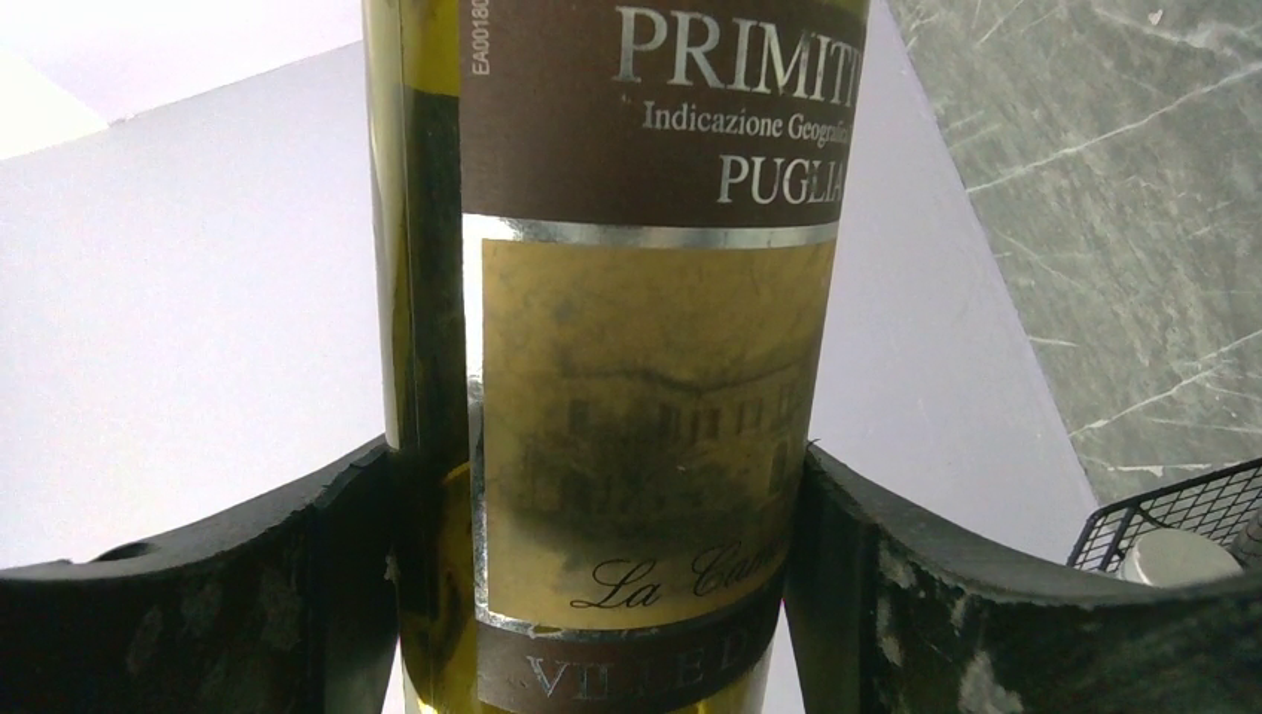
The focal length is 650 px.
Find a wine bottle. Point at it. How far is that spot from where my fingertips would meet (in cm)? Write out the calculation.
Where the fingertips would meet: pixel (602, 436), depth ≈ 14.9 cm
Wine bottle: pixel (610, 140), depth ≈ 7.3 cm
Forward = object depth - fingertip depth = 7.3 - 14.9 = -7.6 cm
Right of the fingertips ≈ 0.4 cm
Down from the fingertips ≈ -4.3 cm
Straight-line distance = sqrt(forward^2 + right^2 + down^2) = sqrt((-7.6)^2 + 0.4^2 + (-4.3)^2) = 8.7 cm
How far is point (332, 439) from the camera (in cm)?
59.5
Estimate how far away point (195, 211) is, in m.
0.645
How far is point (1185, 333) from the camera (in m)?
0.405
